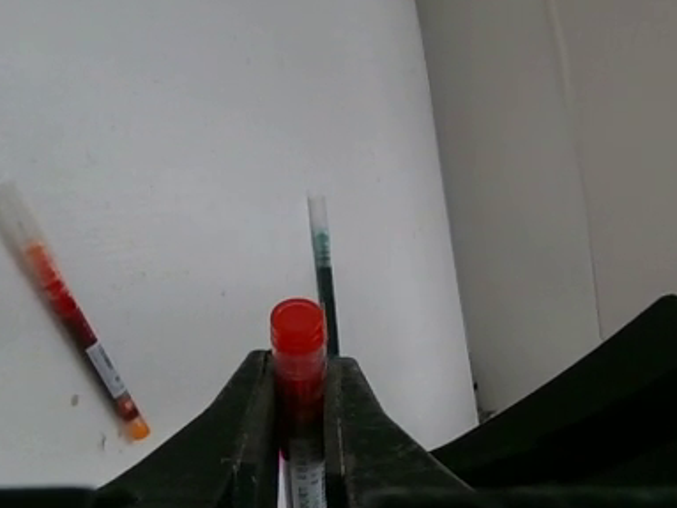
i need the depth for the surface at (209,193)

43.1 cm.

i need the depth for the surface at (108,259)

35.1 cm.

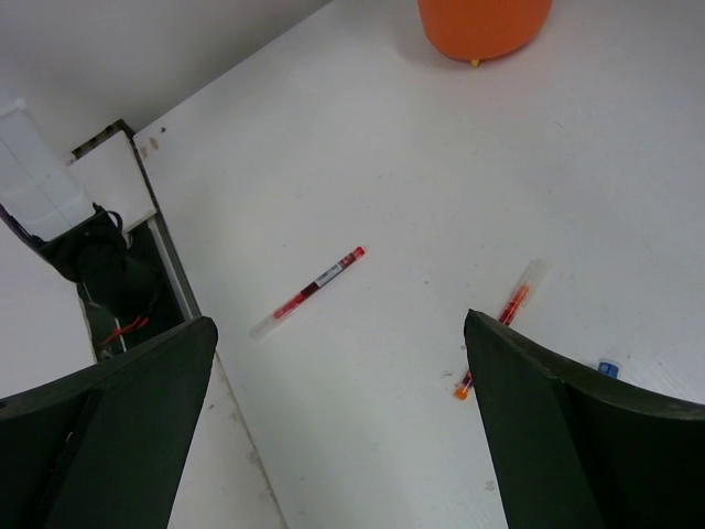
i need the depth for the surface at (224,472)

39.2 cm.

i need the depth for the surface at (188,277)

49.9 cm.

